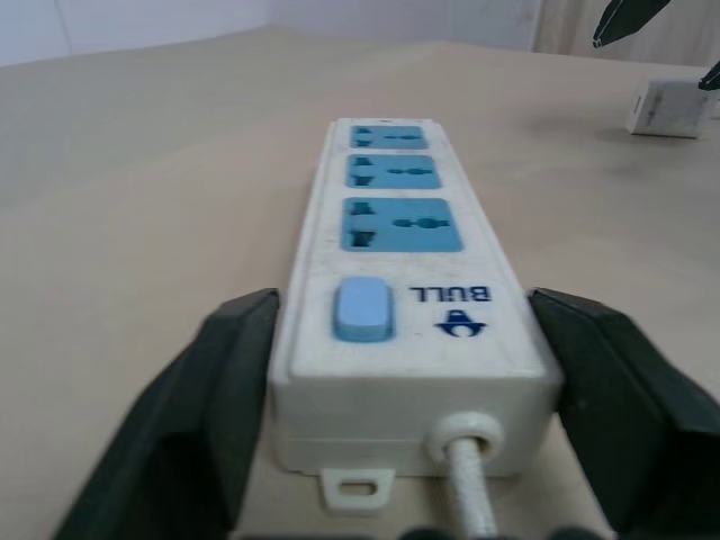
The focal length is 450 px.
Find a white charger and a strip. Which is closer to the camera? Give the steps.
White charger: pixel (669, 106), depth ≈ 29.4 cm
Strip: pixel (405, 224), depth ≈ 13.7 cm
Comparison: 13.7 < 29.4
Answer: strip
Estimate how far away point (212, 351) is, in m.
0.072
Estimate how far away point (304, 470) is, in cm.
9.9
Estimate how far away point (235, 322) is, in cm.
8.1
